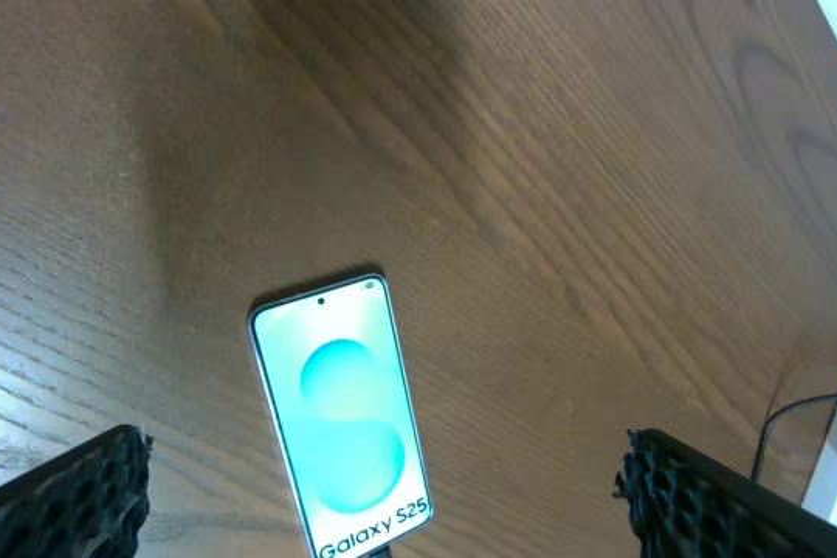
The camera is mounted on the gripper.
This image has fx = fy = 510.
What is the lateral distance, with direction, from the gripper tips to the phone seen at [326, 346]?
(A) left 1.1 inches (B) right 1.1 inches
(A)
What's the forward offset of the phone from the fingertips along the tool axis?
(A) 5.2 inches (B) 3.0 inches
(A)
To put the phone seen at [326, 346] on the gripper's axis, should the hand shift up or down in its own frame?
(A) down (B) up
(A)
